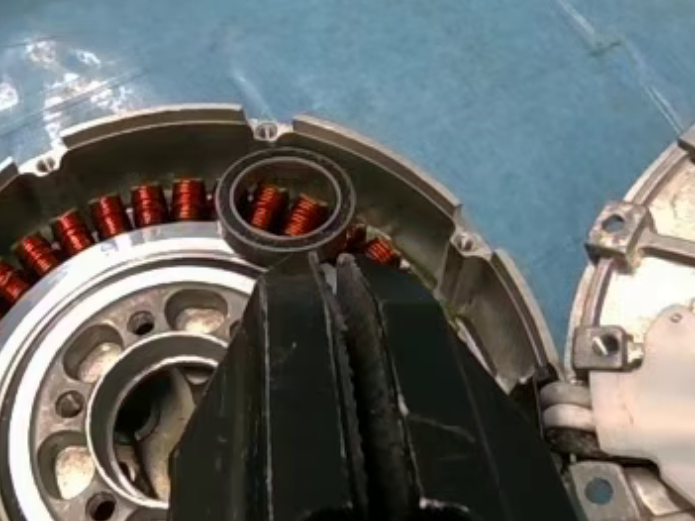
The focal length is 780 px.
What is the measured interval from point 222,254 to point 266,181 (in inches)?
0.59

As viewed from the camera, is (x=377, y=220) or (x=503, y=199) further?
(x=503, y=199)

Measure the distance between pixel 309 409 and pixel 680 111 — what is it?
126 millimetres

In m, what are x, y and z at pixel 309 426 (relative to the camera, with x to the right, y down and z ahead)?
(-0.003, 0.014, 0.065)

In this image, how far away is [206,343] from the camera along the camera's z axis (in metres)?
0.118

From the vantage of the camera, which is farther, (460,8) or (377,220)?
(460,8)

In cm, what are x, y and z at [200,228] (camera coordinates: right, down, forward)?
(-2.4, -0.5, 12.6)

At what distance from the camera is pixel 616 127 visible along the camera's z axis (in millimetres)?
162

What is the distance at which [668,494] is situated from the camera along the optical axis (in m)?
0.097

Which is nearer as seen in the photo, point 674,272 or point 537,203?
point 674,272

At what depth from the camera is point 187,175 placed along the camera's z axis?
136 mm

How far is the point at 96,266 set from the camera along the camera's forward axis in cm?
12.3

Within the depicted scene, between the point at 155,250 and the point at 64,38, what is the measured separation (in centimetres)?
7.6

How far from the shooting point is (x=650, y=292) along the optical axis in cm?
10.9

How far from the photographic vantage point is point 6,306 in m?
0.122

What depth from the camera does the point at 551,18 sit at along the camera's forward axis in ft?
0.582

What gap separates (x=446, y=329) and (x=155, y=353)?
5.3 cm

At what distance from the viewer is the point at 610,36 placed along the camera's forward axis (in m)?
0.175

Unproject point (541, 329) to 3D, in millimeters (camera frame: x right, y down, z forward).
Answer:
(26, 9, 112)

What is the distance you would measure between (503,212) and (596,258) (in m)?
0.040

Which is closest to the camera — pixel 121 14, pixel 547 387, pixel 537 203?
pixel 547 387

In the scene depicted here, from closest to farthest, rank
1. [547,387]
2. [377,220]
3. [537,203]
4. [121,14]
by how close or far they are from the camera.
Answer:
1. [547,387]
2. [377,220]
3. [537,203]
4. [121,14]

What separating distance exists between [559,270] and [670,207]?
0.033 meters
